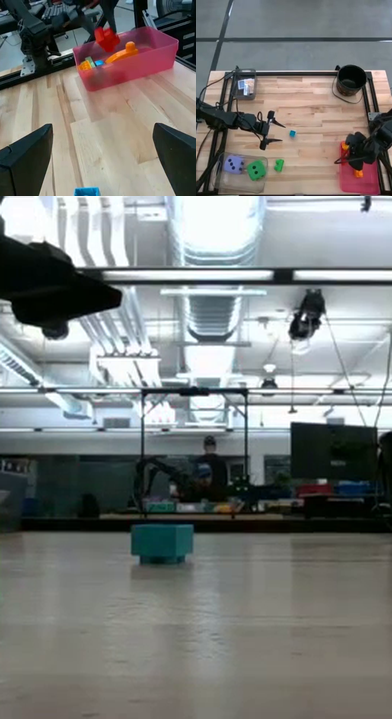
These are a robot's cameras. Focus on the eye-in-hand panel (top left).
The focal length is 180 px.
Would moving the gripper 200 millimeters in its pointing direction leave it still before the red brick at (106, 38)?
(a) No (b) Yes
b
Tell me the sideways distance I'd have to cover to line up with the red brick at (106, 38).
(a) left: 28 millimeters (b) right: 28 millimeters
b
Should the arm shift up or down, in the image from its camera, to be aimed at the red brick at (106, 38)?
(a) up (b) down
a
